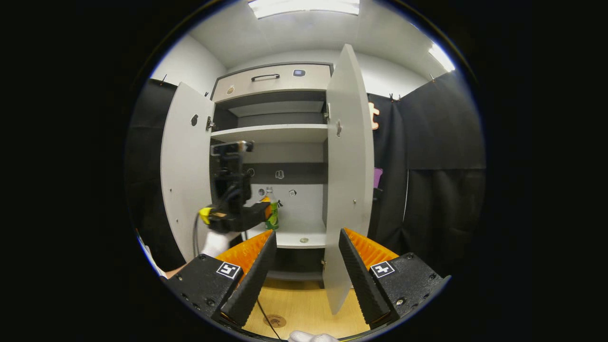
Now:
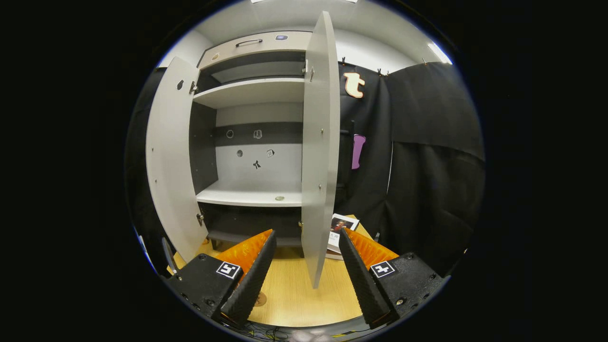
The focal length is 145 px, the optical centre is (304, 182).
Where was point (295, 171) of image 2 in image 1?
[317, 210]
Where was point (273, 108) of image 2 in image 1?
[294, 147]
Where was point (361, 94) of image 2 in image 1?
[376, 125]
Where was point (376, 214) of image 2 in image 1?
[393, 242]
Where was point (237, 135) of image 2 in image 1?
[258, 174]
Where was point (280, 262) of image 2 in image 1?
[301, 292]
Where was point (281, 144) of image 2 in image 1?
[303, 184]
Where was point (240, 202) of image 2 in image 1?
hidden
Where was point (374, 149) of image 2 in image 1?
[390, 180]
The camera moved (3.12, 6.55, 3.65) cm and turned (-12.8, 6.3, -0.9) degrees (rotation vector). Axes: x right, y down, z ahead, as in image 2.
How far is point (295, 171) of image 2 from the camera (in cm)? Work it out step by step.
In image 1: (317, 210)
Lens distortion: small
With the camera's turn undone = (317, 210) rotated by (12.8, -6.3, 0.9) degrees = (301, 177)
Parallax in x = 301 - 295 = 6 px, too small to triangulate
Depth ~ 75.4 cm
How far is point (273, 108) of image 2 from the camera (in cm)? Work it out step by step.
In image 1: (294, 147)
Lens distortion: too large to triangulate
Depth ~ 63.5 cm
